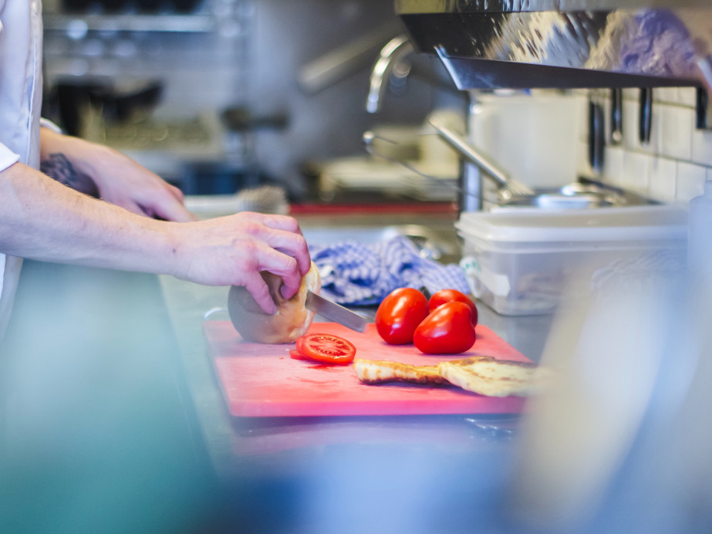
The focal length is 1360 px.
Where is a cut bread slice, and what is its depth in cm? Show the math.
Location: (495, 376)
Edge pixels: (437, 371), (550, 380)
Apparent size = sqrt((550 - 437)^2 + (380 - 371)^2) = 113 px
True size: about 11.9 cm
Distance = focal length * true size / apparent size = 1360 * 11.9 / 113 = 143.2 cm
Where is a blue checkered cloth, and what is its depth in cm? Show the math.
Location: (379, 271)
Edge pixels: (319, 269), (463, 273)
Apparent size = sqrt((463 - 319)^2 + (273 - 269)^2) = 144 px
True size: about 20.1 cm
Distance = focal length * true size / apparent size = 1360 * 20.1 / 144 = 189.8 cm
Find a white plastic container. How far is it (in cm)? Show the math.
Location: (555, 248)
Edge pixels: (466, 269), (686, 218)
Apparent size = sqrt((686 - 466)^2 + (269 - 218)^2) = 226 px
True size: about 29.4 cm
Distance = focal length * true size / apparent size = 1360 * 29.4 / 226 = 176.9 cm
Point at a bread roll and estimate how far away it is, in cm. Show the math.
Location: (281, 319)
Edge pixels: (232, 322), (321, 288)
Apparent size = sqrt((321 - 232)^2 + (322 - 288)^2) = 95 px
True size: about 11.2 cm
Distance = focal length * true size / apparent size = 1360 * 11.2 / 95 = 160.3 cm
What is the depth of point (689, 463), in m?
1.22
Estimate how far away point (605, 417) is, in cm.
127.1
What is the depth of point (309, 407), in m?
1.41
